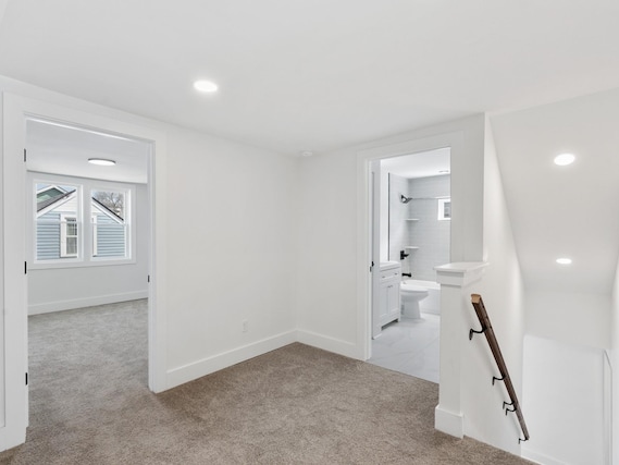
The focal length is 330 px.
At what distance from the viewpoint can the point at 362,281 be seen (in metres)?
3.57

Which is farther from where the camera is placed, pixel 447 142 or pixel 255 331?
pixel 255 331

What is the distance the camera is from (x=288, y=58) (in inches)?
71.3

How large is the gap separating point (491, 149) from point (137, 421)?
11.3ft

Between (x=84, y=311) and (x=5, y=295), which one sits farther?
(x=84, y=311)

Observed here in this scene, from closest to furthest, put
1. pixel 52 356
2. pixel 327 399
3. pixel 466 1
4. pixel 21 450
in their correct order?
pixel 466 1
pixel 21 450
pixel 327 399
pixel 52 356

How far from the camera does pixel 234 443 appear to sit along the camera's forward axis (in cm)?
212

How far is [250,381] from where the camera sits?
117 inches

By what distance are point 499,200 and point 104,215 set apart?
655cm

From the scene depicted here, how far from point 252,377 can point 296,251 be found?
5.22ft

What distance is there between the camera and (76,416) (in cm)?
237

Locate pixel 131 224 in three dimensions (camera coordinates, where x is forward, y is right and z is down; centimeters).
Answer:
(660, -364, -16)

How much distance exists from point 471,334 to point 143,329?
4203 millimetres

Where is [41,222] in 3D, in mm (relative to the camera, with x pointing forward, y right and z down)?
(5482, -4590, -168)

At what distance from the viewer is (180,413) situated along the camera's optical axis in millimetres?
2434

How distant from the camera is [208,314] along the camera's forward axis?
10.4 feet

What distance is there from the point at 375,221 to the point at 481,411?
7.24 feet

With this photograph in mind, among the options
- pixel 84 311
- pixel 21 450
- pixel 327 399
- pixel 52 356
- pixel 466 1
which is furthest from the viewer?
pixel 84 311

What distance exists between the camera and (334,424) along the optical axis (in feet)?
7.79

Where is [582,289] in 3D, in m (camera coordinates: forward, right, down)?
(4.14, 3.27, 0.68)

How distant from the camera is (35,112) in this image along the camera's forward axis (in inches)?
82.9

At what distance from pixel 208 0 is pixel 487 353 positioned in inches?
127

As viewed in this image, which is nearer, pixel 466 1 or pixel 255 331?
pixel 466 1
